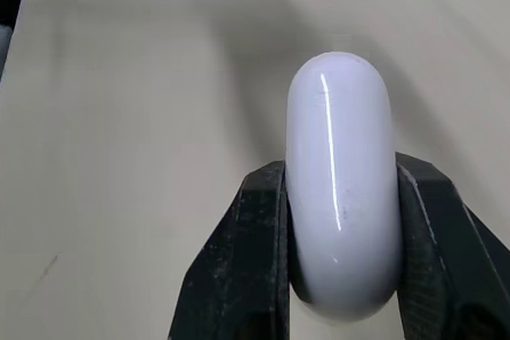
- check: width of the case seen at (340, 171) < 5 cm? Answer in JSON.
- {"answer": true}
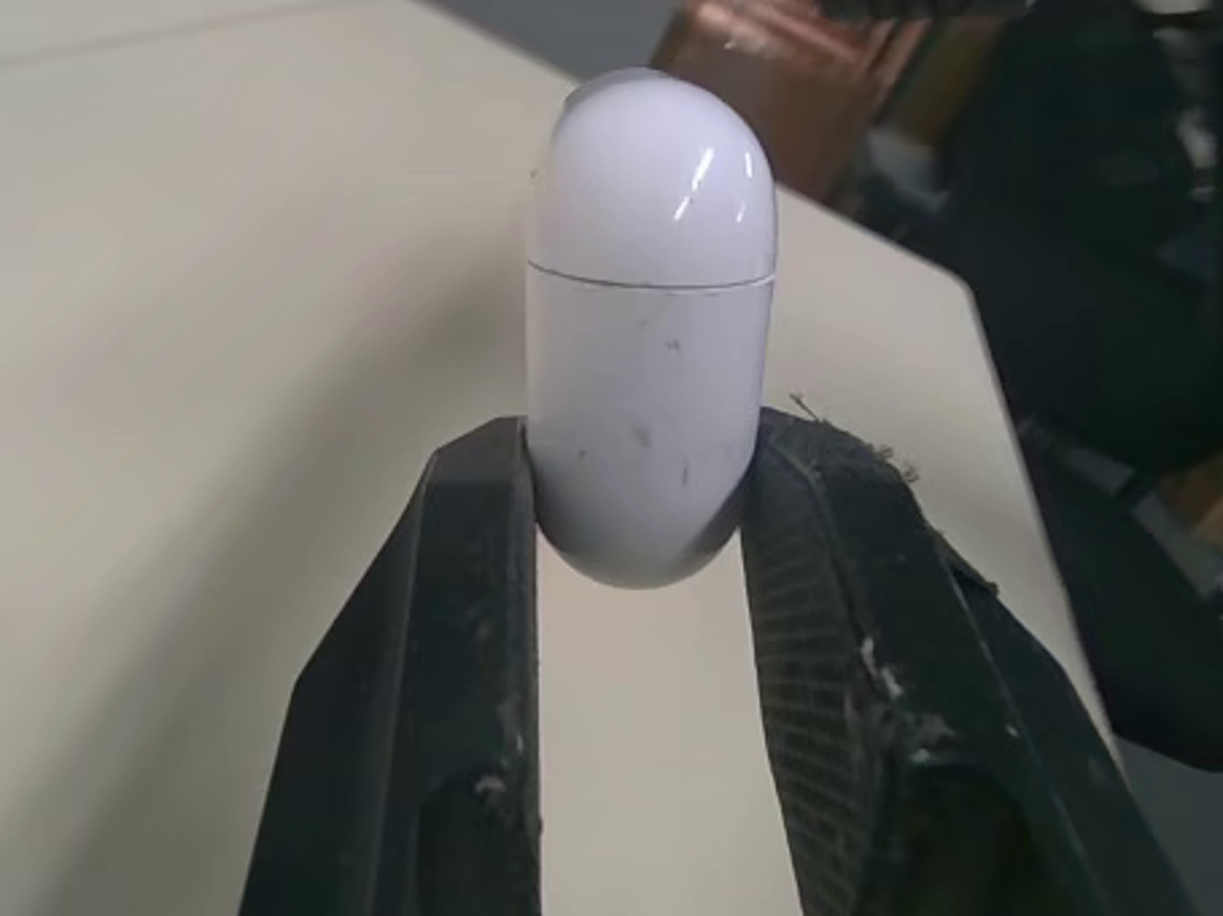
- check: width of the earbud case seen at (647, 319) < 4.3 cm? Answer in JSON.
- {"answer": true}
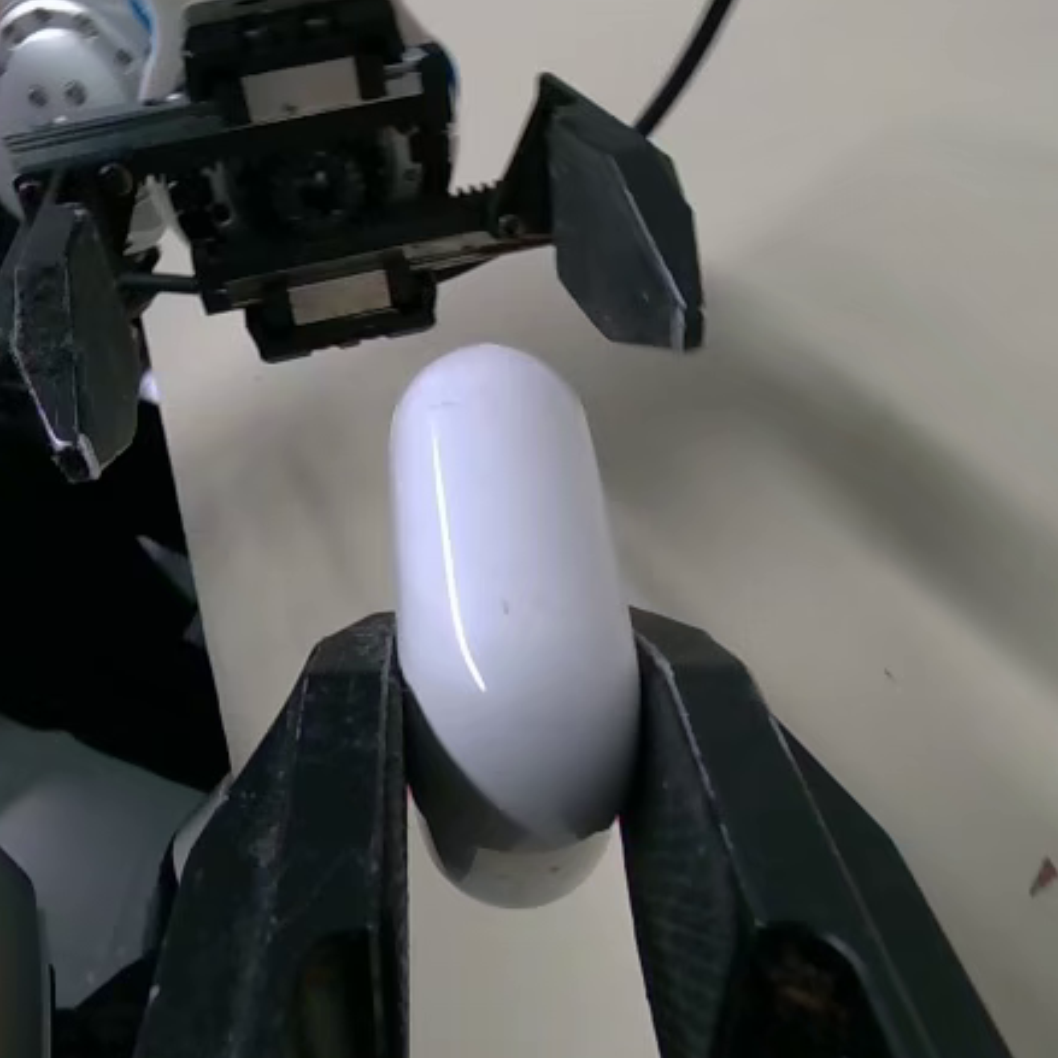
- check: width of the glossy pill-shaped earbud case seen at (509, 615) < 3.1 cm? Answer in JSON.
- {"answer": true}
